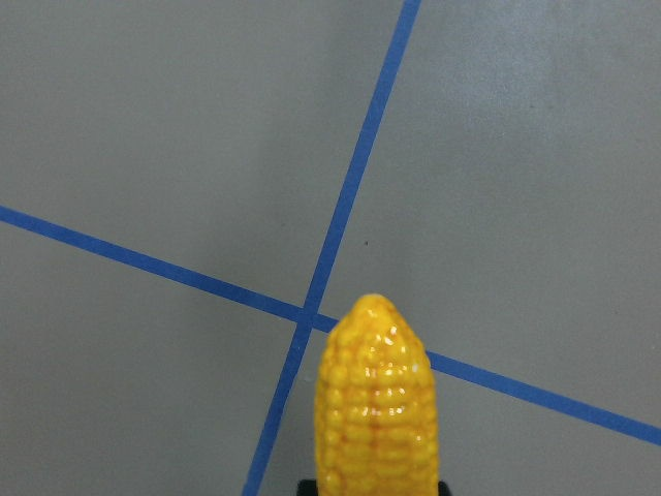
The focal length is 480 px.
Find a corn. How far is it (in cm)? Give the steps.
Location: (375, 398)
Endpoints: (316, 395), (434, 395)
Apparent size = 434 - 316 = 118 px
Real size ≈ 3.4 cm
Distance = focal length * real size / apparent size = 480 * 3.4 / 118 = 13.8 cm
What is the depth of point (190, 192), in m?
0.314
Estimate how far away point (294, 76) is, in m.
0.307
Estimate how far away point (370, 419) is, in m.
0.126
